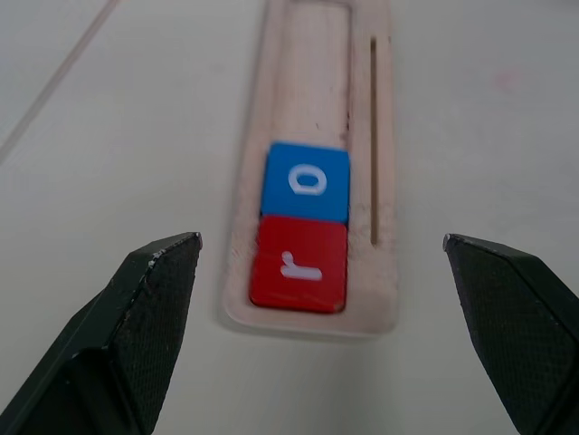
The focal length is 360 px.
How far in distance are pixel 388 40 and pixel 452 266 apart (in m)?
0.107

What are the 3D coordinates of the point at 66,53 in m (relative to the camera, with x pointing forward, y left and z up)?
(0.149, 0.096, 0.072)

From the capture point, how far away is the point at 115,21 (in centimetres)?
15.6

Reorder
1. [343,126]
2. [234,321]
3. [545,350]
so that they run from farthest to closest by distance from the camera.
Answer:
1. [343,126]
2. [234,321]
3. [545,350]

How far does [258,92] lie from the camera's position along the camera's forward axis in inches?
5.59

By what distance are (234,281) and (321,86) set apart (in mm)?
87

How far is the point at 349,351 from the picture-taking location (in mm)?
107

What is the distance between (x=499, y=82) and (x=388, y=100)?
5.4 cm

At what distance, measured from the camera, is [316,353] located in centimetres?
10.6

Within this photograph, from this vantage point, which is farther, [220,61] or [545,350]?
[220,61]

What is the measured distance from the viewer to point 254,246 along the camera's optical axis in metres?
0.116

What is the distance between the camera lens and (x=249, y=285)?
0.109 metres

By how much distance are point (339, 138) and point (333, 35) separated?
5.3 cm

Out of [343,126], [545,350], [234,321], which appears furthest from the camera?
[343,126]

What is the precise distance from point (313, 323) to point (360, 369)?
19 mm

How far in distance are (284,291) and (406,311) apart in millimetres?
39

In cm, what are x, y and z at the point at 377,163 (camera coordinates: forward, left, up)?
(13.2, -3.3, 2.1)

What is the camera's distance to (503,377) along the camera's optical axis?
0.246 feet

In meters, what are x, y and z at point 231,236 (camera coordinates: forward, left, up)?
(0.117, 0.019, -0.005)

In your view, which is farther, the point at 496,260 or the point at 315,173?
the point at 315,173

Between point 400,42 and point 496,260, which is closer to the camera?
point 496,260

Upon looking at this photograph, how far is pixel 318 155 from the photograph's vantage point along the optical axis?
12.8 centimetres

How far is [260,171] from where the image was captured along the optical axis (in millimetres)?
127
